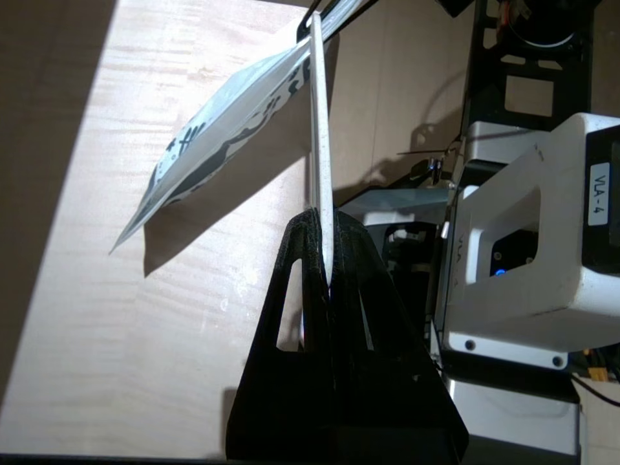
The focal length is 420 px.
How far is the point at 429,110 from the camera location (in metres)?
1.278

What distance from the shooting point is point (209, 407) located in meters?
0.316

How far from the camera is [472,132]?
1.787 ft

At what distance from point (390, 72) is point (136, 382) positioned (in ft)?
3.949

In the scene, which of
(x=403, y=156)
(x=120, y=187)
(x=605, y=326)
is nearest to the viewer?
(x=605, y=326)

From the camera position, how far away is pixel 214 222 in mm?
350

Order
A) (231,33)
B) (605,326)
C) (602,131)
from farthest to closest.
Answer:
(231,33) > (605,326) > (602,131)

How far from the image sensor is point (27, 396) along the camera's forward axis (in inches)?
11.98

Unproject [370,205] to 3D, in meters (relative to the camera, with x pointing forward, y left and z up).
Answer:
(0.913, -0.128, 0.056)

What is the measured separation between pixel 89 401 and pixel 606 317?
1.209 ft

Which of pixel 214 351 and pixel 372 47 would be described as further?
pixel 372 47

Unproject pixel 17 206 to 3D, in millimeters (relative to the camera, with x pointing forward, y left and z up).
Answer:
(339, 247, 22)

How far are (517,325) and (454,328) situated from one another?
10.7 cm

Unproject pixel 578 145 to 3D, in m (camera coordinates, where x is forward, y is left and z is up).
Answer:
(0.296, -0.182, 0.059)

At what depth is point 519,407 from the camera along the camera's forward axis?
0.459 meters

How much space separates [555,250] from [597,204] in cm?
4.3

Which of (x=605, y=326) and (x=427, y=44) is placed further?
(x=427, y=44)

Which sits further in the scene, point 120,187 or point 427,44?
point 427,44

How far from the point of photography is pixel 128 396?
1.022 ft

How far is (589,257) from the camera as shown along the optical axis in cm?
26.5

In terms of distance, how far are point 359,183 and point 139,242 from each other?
0.911m

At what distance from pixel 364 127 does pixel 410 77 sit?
22.3cm

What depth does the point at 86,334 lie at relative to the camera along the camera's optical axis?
32.0 centimetres
